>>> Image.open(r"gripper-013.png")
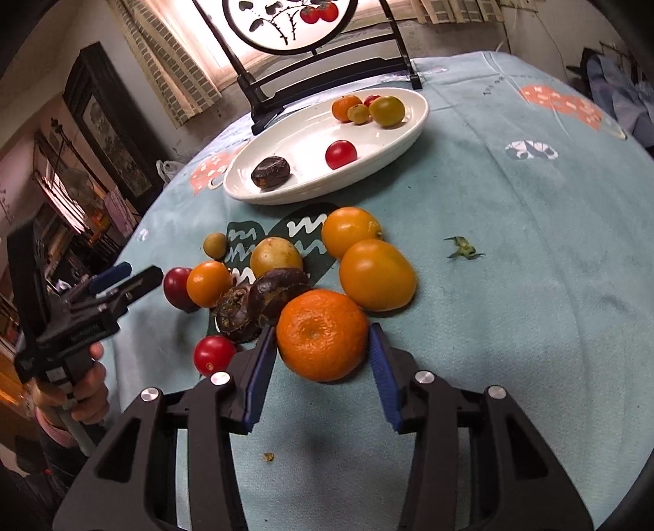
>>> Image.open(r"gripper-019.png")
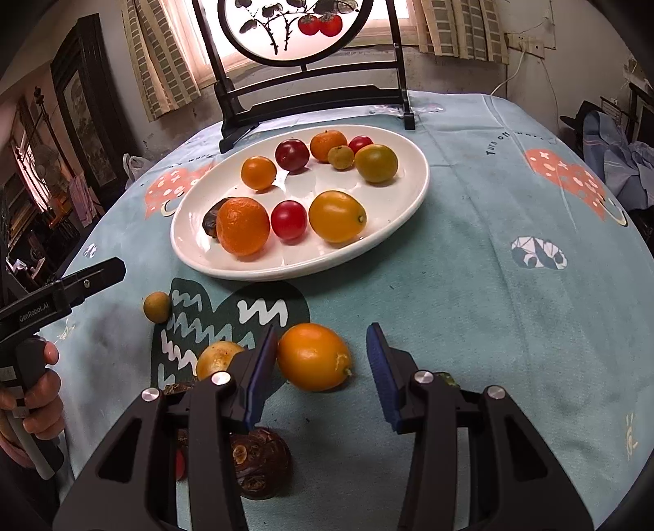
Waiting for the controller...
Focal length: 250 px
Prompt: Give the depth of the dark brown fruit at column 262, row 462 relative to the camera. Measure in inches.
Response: About 3.5 inches.

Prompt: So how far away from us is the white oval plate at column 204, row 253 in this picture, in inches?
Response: It's roughly 8.2 inches from the lens.

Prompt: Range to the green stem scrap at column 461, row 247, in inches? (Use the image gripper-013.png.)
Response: Around 5.3 inches.

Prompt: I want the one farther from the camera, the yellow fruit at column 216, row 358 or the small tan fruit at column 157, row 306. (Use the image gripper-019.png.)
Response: Probably the small tan fruit.

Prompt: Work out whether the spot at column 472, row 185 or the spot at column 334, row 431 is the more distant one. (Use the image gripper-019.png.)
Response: The spot at column 472, row 185 is more distant.

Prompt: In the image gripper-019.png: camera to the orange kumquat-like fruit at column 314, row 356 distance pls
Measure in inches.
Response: 4.5 inches from the camera.

